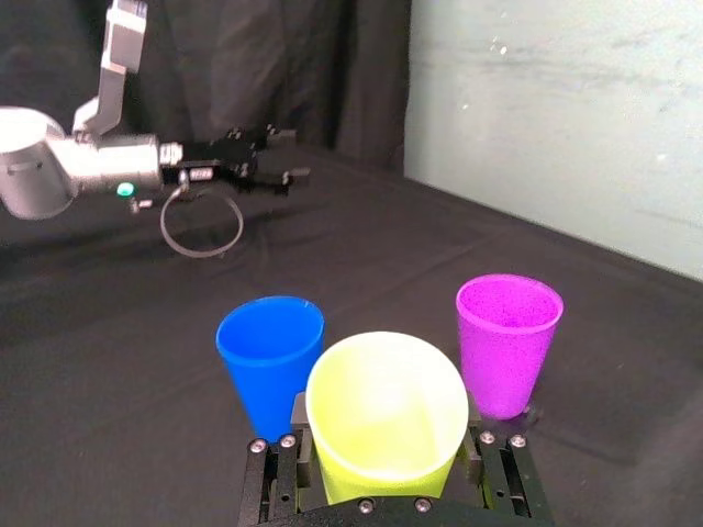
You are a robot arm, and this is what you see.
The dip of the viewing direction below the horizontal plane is 30 degrees.
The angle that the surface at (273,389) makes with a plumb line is 9 degrees.
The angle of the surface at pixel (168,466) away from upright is 90 degrees.
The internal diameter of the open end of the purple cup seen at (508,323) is 2.4 inches.
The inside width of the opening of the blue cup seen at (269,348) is 2.4 inches.
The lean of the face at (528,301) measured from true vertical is 6 degrees.
